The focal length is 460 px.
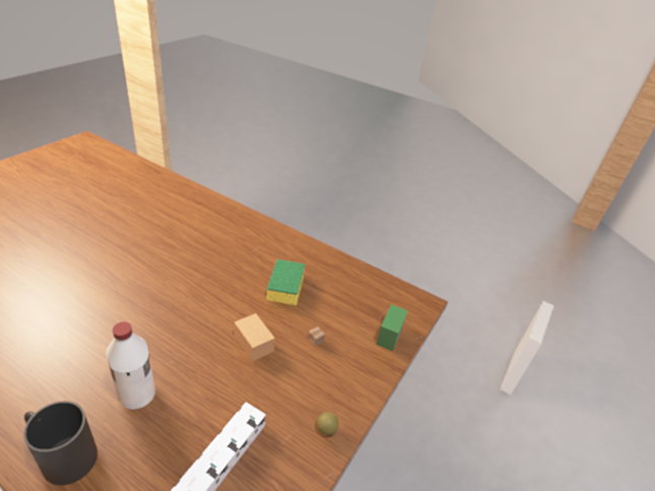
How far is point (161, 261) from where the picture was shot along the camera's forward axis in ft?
3.83

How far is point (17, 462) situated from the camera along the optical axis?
741 millimetres

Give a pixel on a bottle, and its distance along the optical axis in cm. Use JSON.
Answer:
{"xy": [130, 367], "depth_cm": 77.2}

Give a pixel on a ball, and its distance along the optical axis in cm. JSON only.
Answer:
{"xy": [328, 423], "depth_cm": 82.8}

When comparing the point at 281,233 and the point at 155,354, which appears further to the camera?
the point at 281,233

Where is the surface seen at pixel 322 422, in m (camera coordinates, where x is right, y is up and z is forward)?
(-0.009, -0.318, 0.830)

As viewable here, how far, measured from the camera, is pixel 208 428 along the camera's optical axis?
0.83 metres

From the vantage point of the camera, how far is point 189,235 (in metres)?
1.26

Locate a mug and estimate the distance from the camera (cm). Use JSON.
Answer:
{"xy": [56, 433], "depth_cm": 75.8}

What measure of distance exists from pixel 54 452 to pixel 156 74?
1654mm

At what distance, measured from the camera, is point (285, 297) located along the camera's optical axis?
3.567ft

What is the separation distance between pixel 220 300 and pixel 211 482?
1.449ft

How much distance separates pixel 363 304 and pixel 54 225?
855 mm

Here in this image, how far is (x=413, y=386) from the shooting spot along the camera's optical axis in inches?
82.46

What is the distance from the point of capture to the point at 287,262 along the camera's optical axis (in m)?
1.16

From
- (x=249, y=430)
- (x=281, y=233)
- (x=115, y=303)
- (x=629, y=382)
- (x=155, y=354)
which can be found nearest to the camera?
(x=249, y=430)

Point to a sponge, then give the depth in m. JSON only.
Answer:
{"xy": [286, 281], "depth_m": 1.103}

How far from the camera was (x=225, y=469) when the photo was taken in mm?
754

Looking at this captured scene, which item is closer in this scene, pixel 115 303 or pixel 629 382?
pixel 115 303

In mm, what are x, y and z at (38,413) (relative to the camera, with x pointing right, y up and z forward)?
(-451, -263, 706)

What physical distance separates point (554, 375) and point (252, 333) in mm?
1827
